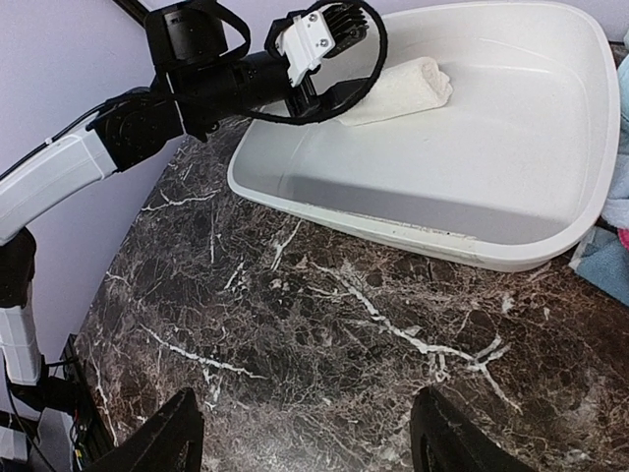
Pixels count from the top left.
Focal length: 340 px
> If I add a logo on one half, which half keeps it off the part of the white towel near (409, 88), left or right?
left
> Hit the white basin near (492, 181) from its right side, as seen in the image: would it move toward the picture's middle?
yes
